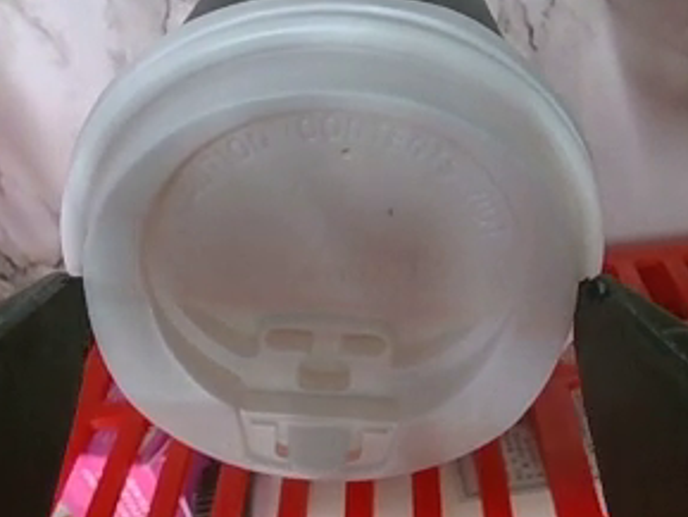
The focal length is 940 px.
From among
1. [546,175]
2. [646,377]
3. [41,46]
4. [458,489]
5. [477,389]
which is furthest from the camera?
[41,46]

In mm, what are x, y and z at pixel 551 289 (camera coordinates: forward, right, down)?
(147, 33, 5)

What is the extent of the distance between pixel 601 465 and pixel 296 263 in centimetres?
5.5

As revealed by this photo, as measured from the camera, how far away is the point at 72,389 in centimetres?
14.7

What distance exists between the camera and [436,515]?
202 mm

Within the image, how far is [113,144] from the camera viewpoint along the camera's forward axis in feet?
0.45

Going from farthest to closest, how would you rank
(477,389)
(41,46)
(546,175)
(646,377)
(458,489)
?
(41,46), (458,489), (477,389), (546,175), (646,377)

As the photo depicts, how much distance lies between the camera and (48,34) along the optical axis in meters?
0.25

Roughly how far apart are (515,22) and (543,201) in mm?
120

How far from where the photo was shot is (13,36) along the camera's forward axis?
25.1 centimetres

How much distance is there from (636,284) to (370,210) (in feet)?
0.47

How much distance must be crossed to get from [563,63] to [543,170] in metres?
0.13

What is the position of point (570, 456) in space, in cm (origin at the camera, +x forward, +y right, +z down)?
(21.1, 5.1, 4.4)

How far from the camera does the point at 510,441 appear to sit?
21.8cm

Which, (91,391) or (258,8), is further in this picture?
(91,391)

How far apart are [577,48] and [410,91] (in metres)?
0.14

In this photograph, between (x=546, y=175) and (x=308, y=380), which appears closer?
(x=546, y=175)

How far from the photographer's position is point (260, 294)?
0.15 meters

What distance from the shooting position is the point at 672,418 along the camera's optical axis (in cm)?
10.5

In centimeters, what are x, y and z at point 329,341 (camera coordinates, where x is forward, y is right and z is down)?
(15.7, -0.2, 1.4)

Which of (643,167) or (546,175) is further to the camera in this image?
(643,167)

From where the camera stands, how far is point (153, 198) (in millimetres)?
141
